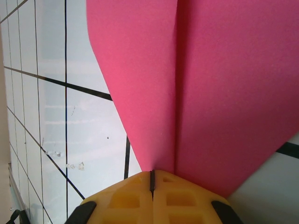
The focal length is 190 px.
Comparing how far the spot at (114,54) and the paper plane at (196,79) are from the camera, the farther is the spot at (114,54).
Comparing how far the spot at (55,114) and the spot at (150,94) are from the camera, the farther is the spot at (55,114).
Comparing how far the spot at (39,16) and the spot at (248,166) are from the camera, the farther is the spot at (39,16).
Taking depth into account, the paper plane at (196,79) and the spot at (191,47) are 1.3cm apart.
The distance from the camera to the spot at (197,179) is 7.8cm.
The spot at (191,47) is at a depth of 7.0cm.
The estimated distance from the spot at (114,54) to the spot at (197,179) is 7.5cm.
